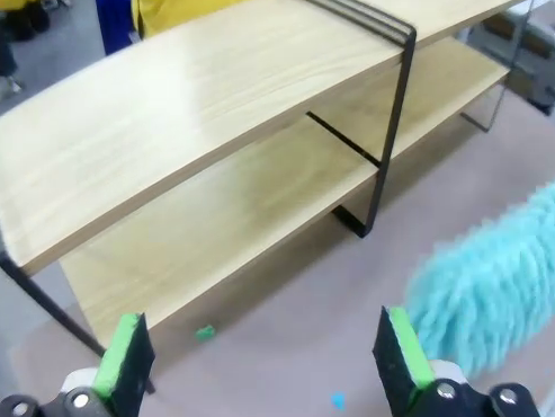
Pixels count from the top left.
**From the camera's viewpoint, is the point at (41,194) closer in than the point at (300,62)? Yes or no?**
Yes

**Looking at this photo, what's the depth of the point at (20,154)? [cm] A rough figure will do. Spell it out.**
Thirty centimetres

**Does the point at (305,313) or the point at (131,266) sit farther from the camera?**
The point at (305,313)

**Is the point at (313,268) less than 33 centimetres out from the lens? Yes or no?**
No

